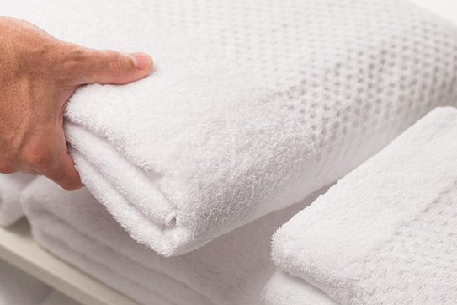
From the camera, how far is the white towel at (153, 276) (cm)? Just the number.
111.1
